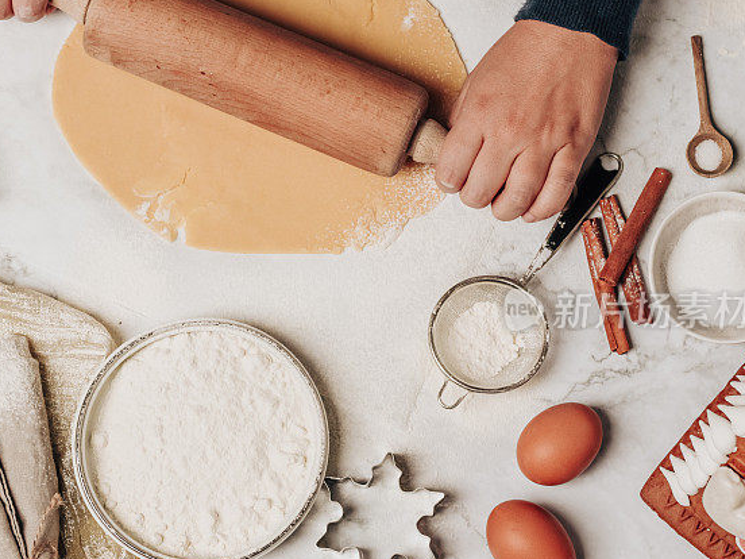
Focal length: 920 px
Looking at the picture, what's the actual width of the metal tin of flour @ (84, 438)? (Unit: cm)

16.2cm

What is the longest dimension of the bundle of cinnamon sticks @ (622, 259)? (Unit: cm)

11.9cm

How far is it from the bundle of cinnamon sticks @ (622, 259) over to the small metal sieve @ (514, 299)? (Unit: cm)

7.2cm

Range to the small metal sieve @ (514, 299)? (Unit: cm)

59.3cm

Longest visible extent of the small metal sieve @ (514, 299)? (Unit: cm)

19.6cm

